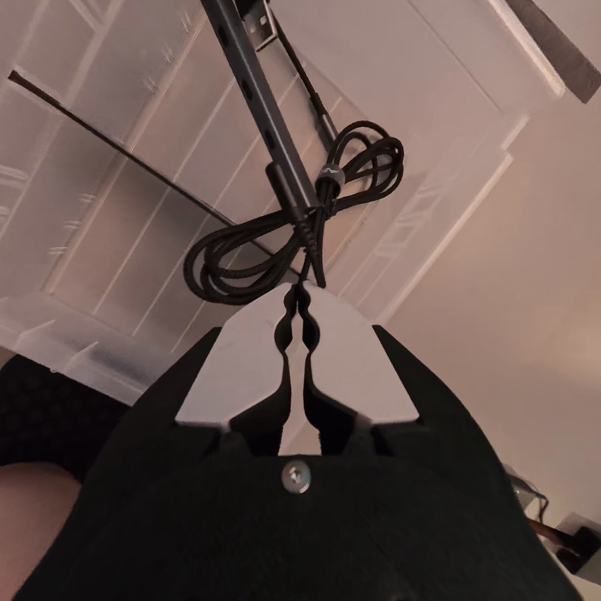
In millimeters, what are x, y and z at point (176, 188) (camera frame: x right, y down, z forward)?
(-97, -88, 198)

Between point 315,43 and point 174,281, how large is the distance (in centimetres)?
21.0

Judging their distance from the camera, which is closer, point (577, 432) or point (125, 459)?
point (125, 459)

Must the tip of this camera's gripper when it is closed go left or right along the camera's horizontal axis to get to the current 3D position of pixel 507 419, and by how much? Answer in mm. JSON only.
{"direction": "right", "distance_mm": 249}

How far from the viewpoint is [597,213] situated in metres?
0.247

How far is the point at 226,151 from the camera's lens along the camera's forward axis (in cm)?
19.6

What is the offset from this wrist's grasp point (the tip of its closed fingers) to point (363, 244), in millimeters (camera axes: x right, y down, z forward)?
(54, -40, 67)

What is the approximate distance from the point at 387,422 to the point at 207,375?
53 millimetres

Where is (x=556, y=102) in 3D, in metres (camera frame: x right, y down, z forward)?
(0.221, -0.171, 0.217)

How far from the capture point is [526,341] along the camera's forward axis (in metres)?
0.274

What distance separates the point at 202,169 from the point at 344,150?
0.370ft

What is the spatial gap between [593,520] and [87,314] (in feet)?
2.444

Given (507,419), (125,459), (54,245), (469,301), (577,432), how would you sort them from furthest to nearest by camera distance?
(577,432)
(507,419)
(469,301)
(54,245)
(125,459)

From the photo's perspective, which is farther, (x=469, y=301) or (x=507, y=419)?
(x=507, y=419)

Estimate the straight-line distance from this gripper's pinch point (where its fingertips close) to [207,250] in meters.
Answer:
0.055

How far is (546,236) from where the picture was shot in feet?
0.809

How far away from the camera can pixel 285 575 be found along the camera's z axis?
0.039 meters

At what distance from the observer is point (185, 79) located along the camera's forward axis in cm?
18.2

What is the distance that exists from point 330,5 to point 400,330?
0.864ft

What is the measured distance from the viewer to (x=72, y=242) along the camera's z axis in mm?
196

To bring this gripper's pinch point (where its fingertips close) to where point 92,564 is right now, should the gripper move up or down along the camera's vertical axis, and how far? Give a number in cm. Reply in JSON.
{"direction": "down", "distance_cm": 4.9}

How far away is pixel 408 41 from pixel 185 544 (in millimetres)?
292

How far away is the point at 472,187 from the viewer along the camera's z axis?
0.140 metres

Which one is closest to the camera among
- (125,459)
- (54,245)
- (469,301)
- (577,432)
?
(125,459)

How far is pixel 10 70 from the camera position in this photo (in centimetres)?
10.9

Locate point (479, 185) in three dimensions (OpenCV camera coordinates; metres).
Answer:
(0.097, -0.063, 0.137)

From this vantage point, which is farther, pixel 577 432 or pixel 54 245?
pixel 577 432
